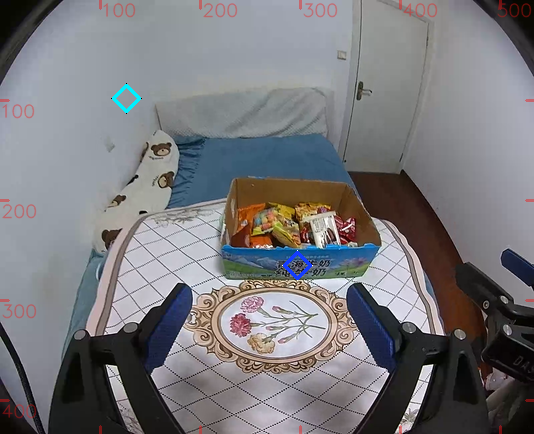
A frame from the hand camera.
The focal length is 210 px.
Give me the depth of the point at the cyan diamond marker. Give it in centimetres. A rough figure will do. 94 cm or so.
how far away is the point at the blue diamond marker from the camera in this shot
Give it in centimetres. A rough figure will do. 39 cm, roughly.
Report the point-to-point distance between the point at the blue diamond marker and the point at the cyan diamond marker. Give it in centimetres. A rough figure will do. About 148 cm apart.
